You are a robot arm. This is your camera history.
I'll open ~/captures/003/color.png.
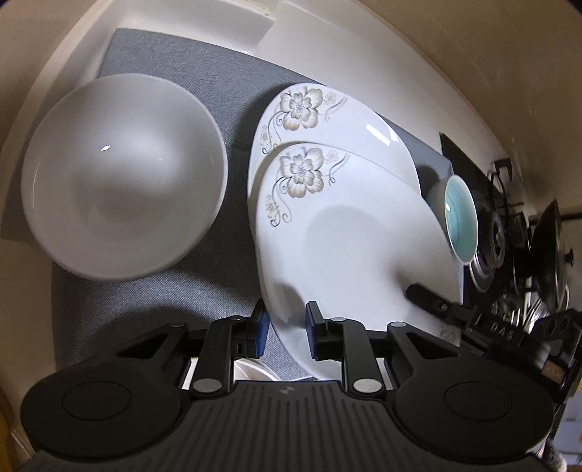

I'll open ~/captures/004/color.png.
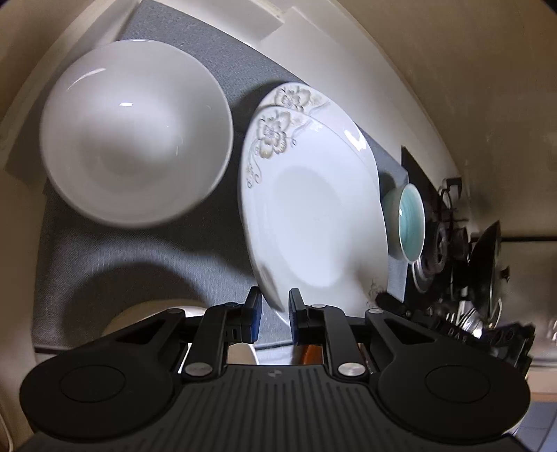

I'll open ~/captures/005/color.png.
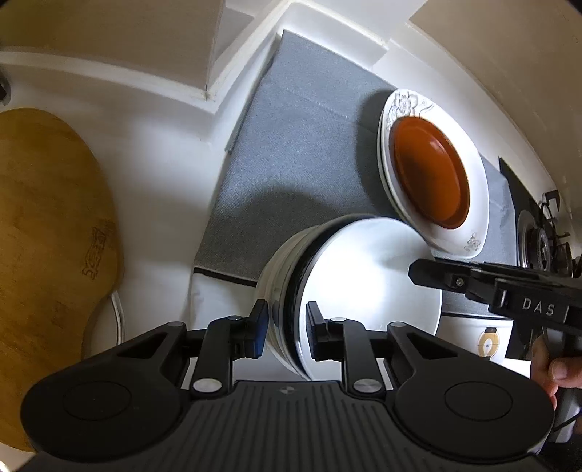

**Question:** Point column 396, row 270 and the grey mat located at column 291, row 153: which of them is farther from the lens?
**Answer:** the grey mat located at column 291, row 153

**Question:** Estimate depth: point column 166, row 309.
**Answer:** 201 mm

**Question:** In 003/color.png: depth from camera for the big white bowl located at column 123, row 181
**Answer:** 155 mm

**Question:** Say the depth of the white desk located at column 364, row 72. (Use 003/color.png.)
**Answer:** 305 mm

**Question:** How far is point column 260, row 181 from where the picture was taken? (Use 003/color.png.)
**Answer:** 178 mm

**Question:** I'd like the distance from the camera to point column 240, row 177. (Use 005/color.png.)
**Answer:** 235 mm

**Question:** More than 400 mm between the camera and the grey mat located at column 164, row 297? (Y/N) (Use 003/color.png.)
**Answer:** N

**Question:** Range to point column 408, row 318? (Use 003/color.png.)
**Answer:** 215 mm

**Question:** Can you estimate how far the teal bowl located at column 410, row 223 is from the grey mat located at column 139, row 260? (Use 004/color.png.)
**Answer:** 406 mm

